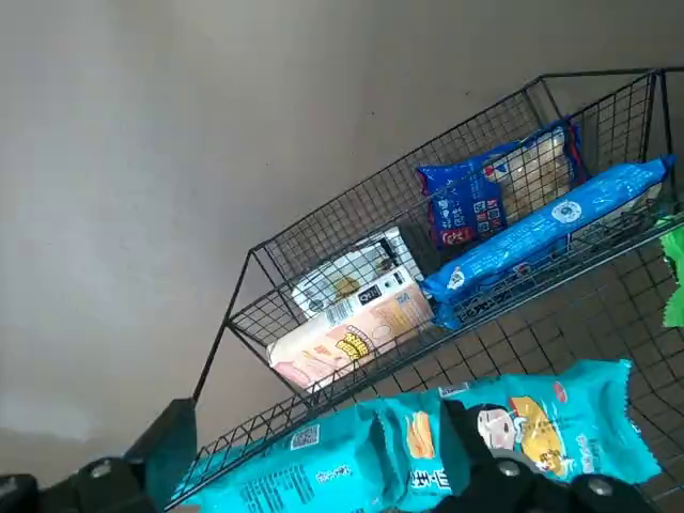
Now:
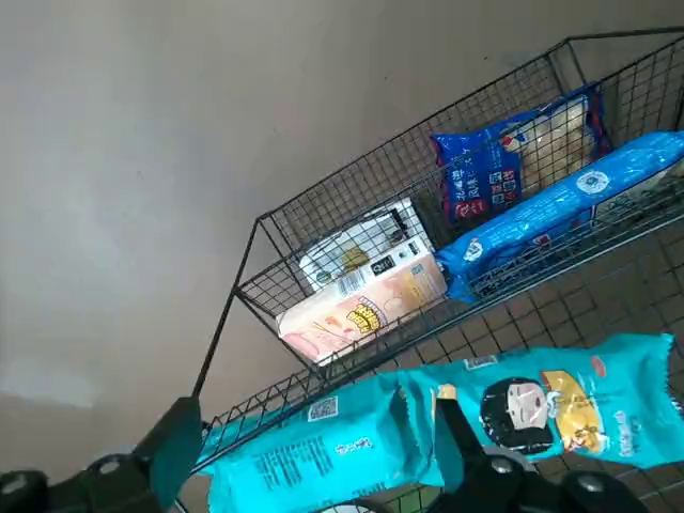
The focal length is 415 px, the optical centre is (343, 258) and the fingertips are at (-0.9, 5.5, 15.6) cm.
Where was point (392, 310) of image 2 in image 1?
[380, 337]
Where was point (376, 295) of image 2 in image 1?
[364, 324]
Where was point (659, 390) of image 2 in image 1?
[620, 414]
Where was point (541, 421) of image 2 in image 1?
[509, 445]
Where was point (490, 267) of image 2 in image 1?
[473, 294]
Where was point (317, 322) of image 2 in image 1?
[307, 351]
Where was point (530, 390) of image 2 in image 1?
[499, 416]
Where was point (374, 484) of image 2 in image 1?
[354, 510]
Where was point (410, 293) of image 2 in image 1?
[397, 321]
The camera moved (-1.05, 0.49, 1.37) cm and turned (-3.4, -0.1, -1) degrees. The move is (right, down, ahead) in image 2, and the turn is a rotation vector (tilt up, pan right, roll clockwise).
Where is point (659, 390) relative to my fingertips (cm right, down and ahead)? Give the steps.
Same point in image 1: (620, 414)
Lens distortion: small
Corrected for the turn = (620, 414) rotated by (3.4, 0.1, 1) degrees = (613, 391)
Disparity in x = 613 - 659 = -46 px
Pixels from centre = 613 - 343 = 270 px
Depth = (focal length × move right - pixels from centre × move ahead) / disparity = (415 × (-1.05) - 270 × 1.37) / (-46) = (-435.75 - 369.9) / (-46) = -805.65 / (-46) = 17.5 cm
Right of the camera ≈ 13.5 cm
Down from the camera ≈ 5.6 cm
From the fingertips = (right, down, depth) - fingertips = (13.5, 5.6, 17.5) - (-0.9, 5.5, 15.6) = (14.4, 0.1, 1.9) cm
If I closed now, would that point be between the fingertips? no
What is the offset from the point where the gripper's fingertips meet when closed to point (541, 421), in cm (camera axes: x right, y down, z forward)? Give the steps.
Same point in image 1: (509, 445)
Lens distortion: small
Corrected for the turn = (509, 445) rotated by (3.4, 0.1, 1) degrees = (503, 419)
Disparity in x = 503 - 541 = -38 px
Pixels from centre = 503 - 343 = 160 px
Depth = (focal length × move right - pixels from centre × move ahead) / disparity = (415 × (-1.05) - 160 × 1.37) / (-38) = (-435.75 - 219.2) / (-38) = -654.95 / (-38) = 17.2 cm
Right of the camera = (x - centre x) × depth / focal length = (541 - 343) × 17.2 / 415 = 8.2 cm
Down from the camera = (y - centre y) × depth / focal length = (421 - 258) × 17.2 / 415 = 6.8 cm
From the fingertips = (right, down, depth) - fingertips = (8.2, 6.8, 17.2) - (-0.9, 5.5, 15.6) = (9.1, 1.3, 1.6) cm
If I closed now, would that point be between the fingertips? no
